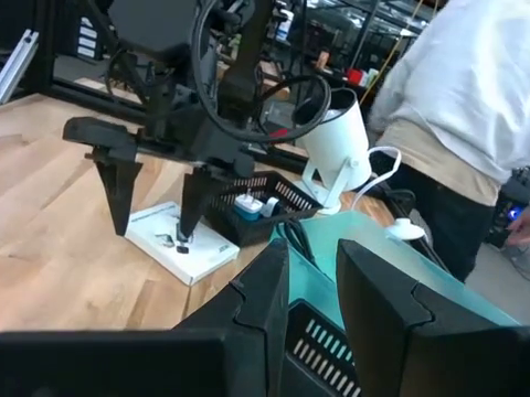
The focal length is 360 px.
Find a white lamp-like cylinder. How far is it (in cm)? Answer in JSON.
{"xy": [335, 142], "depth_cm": 58.3}
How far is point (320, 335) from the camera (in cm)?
31.6
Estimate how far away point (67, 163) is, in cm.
49.2
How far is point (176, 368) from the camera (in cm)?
3.4
